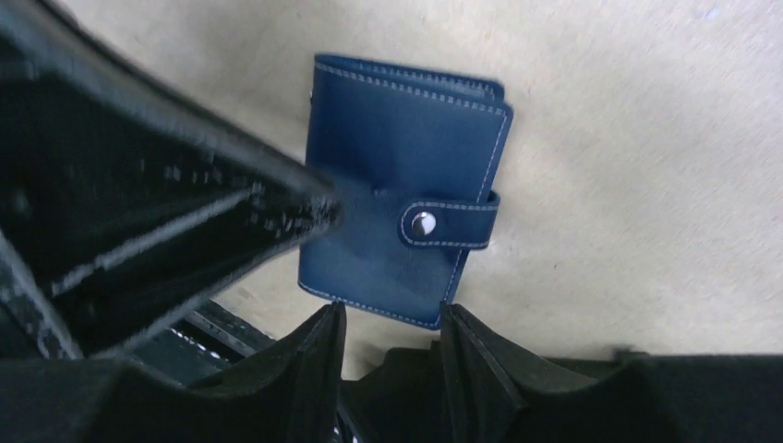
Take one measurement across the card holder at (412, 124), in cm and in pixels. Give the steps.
Actual size ≈ 11.0 cm
Opposite edges: (380, 313), (416, 68)
Apparent size = √((416 − 380)² + (313 − 68)²) = 248 px
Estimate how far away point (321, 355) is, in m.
0.106
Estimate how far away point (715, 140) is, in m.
0.152
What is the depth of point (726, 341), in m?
0.186
